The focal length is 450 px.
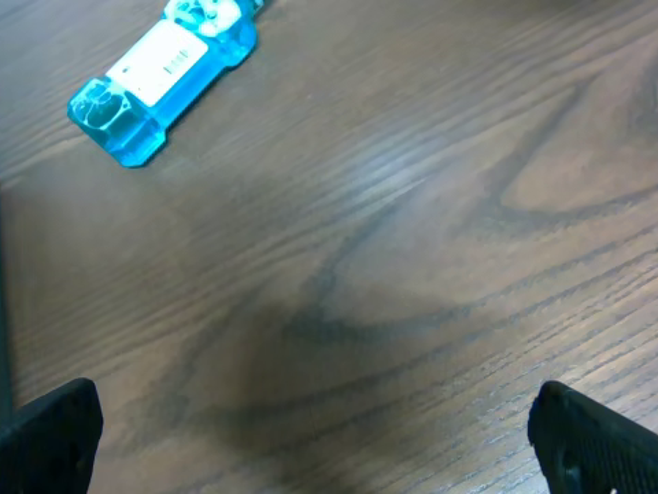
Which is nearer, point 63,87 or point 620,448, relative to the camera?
point 620,448

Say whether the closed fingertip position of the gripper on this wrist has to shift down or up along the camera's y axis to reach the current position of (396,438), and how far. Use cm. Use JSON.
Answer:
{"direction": "down", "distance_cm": 5.3}

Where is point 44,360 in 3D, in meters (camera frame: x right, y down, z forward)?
(-0.168, 0.067, 0.254)

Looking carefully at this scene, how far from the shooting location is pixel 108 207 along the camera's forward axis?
28.8 cm

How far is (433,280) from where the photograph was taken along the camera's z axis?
227 millimetres

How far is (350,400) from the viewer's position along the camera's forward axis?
0.697 feet

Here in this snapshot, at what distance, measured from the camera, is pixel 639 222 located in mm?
217

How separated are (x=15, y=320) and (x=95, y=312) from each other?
0.057 metres

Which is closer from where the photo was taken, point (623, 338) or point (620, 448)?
point (620, 448)

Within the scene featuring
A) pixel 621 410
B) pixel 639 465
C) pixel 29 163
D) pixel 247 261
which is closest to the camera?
pixel 639 465

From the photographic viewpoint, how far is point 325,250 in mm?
245

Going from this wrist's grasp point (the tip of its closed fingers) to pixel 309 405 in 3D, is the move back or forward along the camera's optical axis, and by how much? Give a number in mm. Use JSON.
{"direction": "forward", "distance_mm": 120}

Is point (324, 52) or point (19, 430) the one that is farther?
point (324, 52)

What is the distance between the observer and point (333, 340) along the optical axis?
8.85 inches

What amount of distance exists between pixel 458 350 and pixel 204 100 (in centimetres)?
23.2

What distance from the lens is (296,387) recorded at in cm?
21.9

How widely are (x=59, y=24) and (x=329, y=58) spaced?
0.264 metres

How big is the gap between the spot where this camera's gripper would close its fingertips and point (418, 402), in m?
0.126

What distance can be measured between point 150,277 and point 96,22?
256 mm

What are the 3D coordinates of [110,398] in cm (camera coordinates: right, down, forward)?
(-12.0, 8.3, 23.7)

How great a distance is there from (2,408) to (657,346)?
0.329 meters

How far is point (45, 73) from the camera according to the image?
0.358 metres

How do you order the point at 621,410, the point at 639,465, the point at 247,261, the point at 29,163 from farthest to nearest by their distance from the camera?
the point at 29,163, the point at 247,261, the point at 621,410, the point at 639,465

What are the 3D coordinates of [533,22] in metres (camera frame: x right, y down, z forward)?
(0.125, -0.137, 0.275)

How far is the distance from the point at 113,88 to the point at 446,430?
273mm

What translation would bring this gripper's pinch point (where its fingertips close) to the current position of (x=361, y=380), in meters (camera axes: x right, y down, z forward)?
(0.020, 0.030, 0.120)

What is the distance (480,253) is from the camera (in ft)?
0.745
